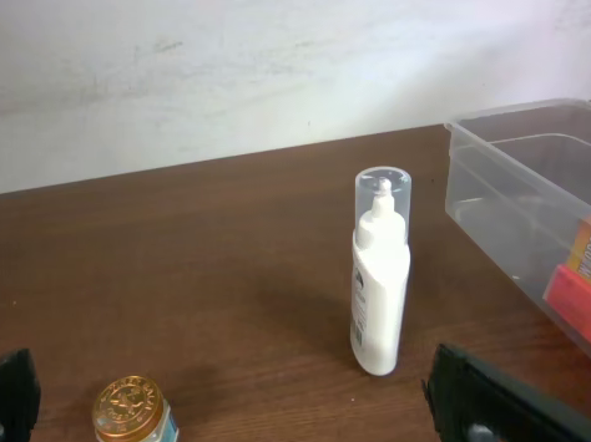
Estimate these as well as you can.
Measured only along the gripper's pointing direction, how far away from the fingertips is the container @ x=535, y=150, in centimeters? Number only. 32.4
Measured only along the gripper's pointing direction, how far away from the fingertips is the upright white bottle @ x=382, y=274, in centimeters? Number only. 11.9
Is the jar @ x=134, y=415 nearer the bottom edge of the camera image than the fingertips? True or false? true
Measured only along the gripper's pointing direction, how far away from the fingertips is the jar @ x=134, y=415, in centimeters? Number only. 8.0
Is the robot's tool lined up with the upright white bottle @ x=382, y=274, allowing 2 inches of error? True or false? false
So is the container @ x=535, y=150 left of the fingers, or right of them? right
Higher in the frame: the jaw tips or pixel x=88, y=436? the jaw tips
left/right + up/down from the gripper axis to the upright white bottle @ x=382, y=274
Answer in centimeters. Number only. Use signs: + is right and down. [8.1, 5.1]
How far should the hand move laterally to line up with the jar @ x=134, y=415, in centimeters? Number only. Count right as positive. -5.5
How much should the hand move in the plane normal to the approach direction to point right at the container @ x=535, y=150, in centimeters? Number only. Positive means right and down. [29.9, 3.7]
